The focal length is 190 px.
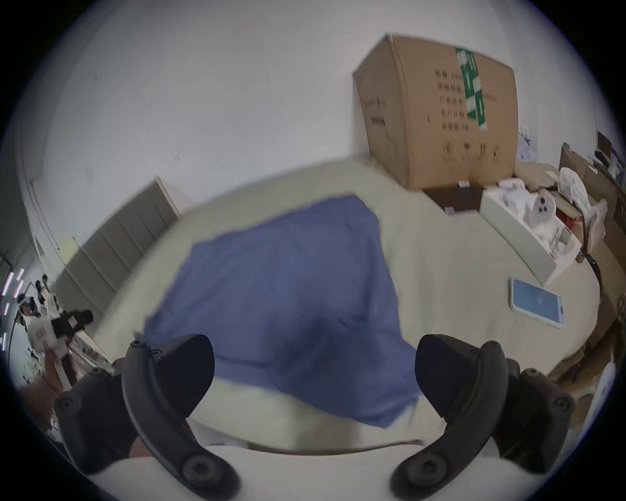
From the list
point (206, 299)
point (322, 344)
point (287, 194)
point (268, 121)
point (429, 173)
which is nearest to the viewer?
point (322, 344)

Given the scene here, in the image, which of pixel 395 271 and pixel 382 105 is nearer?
pixel 395 271

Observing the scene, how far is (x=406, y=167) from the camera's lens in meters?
0.514

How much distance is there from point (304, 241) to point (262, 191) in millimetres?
520

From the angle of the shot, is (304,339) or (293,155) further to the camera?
(293,155)

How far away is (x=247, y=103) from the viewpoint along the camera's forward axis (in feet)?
2.641

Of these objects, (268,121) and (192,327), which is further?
(268,121)

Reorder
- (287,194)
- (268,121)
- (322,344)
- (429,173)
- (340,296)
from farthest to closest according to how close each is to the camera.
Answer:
(268,121) → (287,194) → (429,173) → (340,296) → (322,344)

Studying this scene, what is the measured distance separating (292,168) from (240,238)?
682 millimetres

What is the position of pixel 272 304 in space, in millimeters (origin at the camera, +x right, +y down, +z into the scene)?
(-78, 104, 345)

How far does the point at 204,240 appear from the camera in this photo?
0.640 meters

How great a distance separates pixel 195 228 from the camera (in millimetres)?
781

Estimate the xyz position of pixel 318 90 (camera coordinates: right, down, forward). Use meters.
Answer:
(0.032, -0.884, 0.770)

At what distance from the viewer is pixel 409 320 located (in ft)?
0.825

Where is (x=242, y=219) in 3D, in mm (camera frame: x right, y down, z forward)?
(-268, -122, 669)

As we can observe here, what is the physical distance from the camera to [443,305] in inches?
9.74

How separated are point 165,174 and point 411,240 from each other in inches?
63.37

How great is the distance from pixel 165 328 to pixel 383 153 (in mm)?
1014

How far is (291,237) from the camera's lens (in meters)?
0.484

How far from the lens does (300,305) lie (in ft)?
1.077

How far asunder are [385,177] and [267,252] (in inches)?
20.30

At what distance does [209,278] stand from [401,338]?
47.0 cm

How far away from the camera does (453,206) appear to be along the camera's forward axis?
0.417 m
